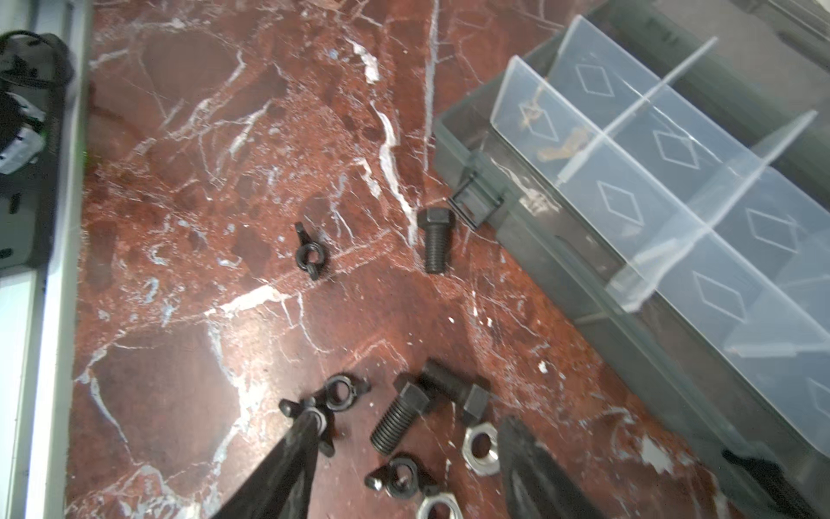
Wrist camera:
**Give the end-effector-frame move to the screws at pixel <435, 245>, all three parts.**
1in to the right, 0in up, 5in forward

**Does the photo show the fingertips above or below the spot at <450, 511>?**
above

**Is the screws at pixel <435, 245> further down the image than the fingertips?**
no

